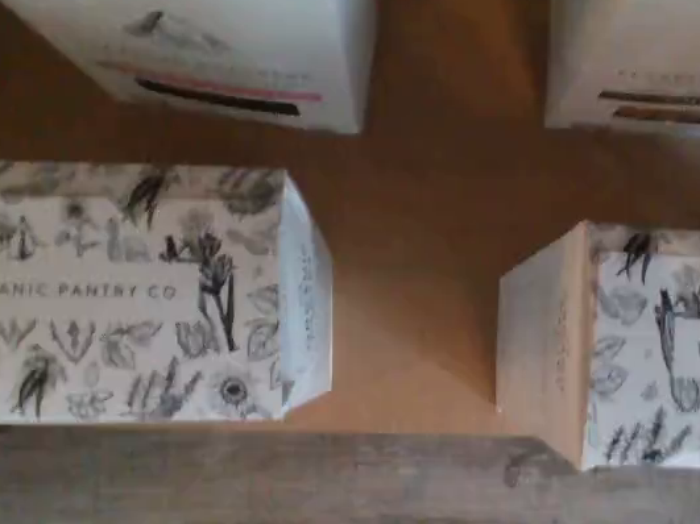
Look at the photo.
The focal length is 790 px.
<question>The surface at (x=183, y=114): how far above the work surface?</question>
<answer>0.0 cm</answer>
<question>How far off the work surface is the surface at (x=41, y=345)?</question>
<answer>18.4 cm</answer>
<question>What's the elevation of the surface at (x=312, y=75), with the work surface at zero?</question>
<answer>8.4 cm</answer>
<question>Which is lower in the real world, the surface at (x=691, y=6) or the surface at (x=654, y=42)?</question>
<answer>the surface at (x=654, y=42)</answer>
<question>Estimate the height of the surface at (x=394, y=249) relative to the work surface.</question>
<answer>0.0 cm</answer>
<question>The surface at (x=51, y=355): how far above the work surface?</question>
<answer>18.3 cm</answer>
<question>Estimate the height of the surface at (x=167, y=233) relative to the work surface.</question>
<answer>18.7 cm</answer>
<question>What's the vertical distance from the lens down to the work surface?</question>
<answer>38.4 cm</answer>
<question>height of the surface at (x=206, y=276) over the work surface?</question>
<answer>18.7 cm</answer>
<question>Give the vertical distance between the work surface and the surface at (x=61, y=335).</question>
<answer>18.4 cm</answer>
